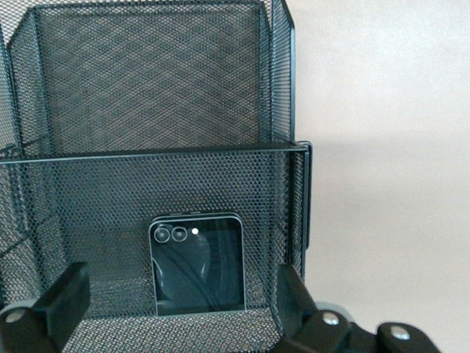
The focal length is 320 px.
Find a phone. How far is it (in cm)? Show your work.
Position in the image: (197, 249)
Edge pixels: (152, 266), (243, 260)
Span in the image = √((243 - 152)² + (266 - 260)²) = 91 px
Actual span ≈ 7.2 cm
Depth = focal length · actual span / span in the image = 320 · 7.2 / 91 = 25.3 cm
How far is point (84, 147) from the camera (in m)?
0.362
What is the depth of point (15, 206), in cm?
28.4
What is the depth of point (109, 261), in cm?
39.0
